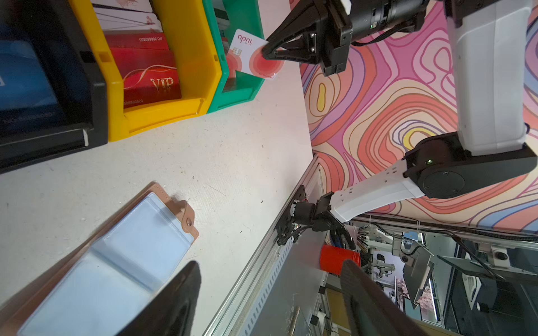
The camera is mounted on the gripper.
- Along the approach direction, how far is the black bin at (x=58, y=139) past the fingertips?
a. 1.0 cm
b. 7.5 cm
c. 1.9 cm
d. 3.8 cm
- b
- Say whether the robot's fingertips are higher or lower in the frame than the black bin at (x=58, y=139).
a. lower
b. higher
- a
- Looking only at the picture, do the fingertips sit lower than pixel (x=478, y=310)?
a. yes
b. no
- b
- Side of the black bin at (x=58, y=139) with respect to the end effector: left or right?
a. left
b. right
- a
